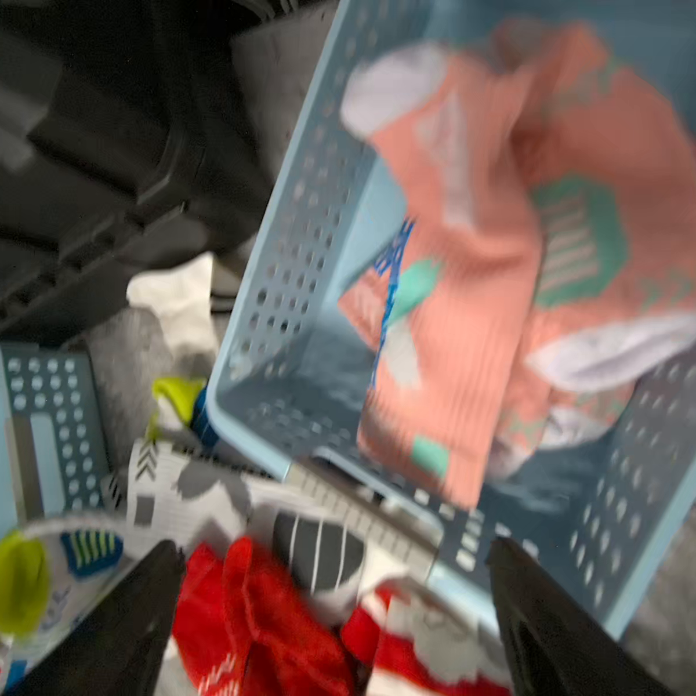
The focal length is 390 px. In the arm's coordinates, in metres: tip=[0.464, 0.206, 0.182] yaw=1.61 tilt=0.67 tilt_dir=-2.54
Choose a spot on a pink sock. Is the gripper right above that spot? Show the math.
Pink sock: at (466, 274)
Where the gripper would land: (427, 466)
Gap right in the picture ≈ 0.023 m
Gap up in the picture ≈ 0.089 m
Picture right, in the arm's axes = (cos(yaw), sin(yaw)) = (cos(1.61), sin(1.61)) = (-0.039, 0.999)
Picture up, in the arm's axes = (-sin(yaw), cos(yaw)) = (-0.999, -0.039)
Move = gap right × picture right + gap up × picture up = 0.023 × (-0.039, 0.999) + 0.089 × (-0.999, -0.039) = (-0.090, 0.020) m
Target = tip + move = (0.464, 0.206) + (-0.090, 0.020) = (0.374, 0.226) m
Length of the move = √((-0.090)² + 0.020²) = 0.092 m
Lined up (within 0.02 m)? 0.092 ≥ 0.02, so no
